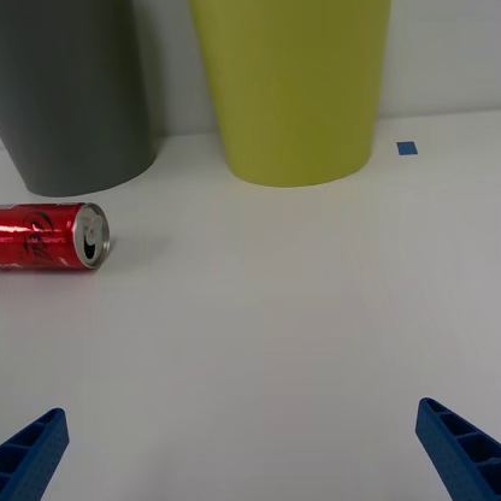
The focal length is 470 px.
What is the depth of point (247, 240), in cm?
39.5
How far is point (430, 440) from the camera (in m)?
0.14
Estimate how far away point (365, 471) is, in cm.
21.8
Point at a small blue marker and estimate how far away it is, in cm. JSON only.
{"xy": [406, 147], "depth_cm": 51.5}
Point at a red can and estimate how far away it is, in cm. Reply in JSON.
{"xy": [75, 235], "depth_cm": 35.5}
